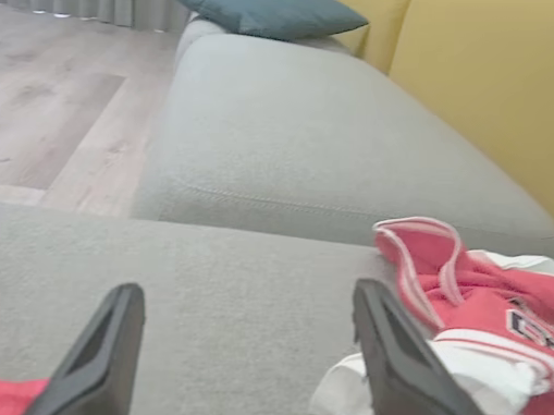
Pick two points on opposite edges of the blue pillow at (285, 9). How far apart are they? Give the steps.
Real size ≈ 54.3 cm
Opposite edges: (188, 7), (356, 12)
Apparent size = √((356 - 188)² + (12 - 7)²) = 168 px
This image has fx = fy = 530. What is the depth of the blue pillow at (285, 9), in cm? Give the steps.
Distance = focal length × real size / apparent size = 530 × 54.3 / 168 = 171.3 cm
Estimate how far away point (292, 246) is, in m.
0.435
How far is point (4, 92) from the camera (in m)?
1.839
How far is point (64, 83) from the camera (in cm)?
206.2
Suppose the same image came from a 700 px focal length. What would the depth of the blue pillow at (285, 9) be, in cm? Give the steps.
Distance = focal length × real size / apparent size = 700 × 54.3 / 168 = 226.2 cm
